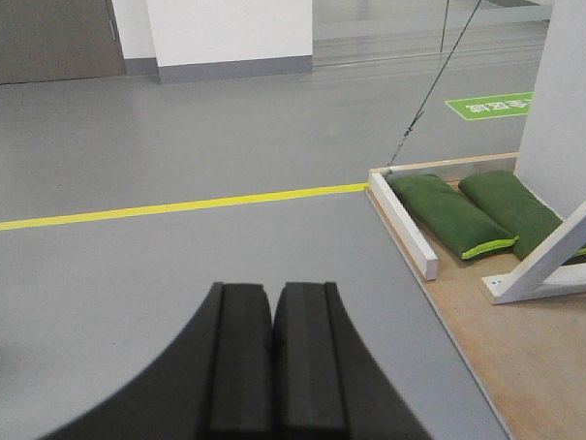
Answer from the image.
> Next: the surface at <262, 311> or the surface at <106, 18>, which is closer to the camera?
the surface at <262, 311>
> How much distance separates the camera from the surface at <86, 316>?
4.4 feet
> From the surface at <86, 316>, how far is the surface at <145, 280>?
0.6 feet
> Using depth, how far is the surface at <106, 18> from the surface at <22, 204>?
5.1 feet
